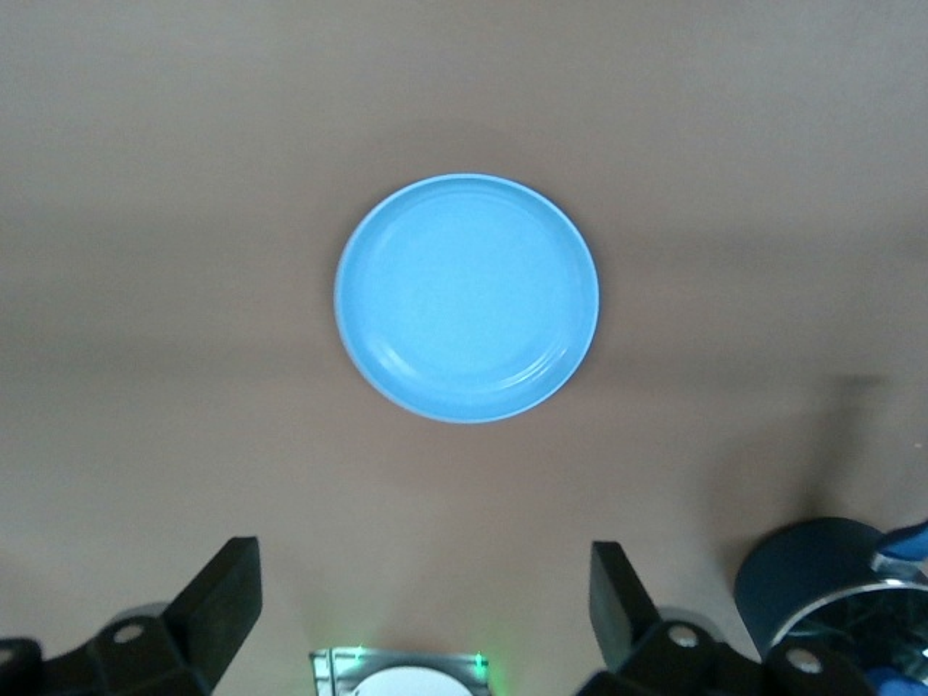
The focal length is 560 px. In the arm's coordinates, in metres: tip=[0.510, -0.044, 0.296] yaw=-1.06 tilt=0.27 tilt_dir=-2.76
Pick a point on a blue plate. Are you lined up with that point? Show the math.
Blue plate: at (469, 290)
Spot straight below the gripper: (462, 284)
Gap right in the image ≈ 0.005 m
Gap up in the image ≈ -0.005 m
Image right, in the arm's axes = (cos(yaw), sin(yaw)) = (cos(-1.06), sin(-1.06)) = (0.489, -0.872)
Image up, in the arm's axes = (-sin(yaw), cos(yaw)) = (0.872, 0.489)
Move = gap right * image right + gap up * image up = 0.005 * (0.489, -0.872) + (-0.005) * (0.872, 0.489) = (-0.002, -0.007) m
Goal = tip + move = (0.510, -0.044) + (-0.002, -0.007) = (0.508, -0.051) m
Length of the move = sqrt((-0.002)^2 + (-0.007)^2) = 0.007 m
Lined up (within 0.02 m)? 0.007 < 0.02, so yes
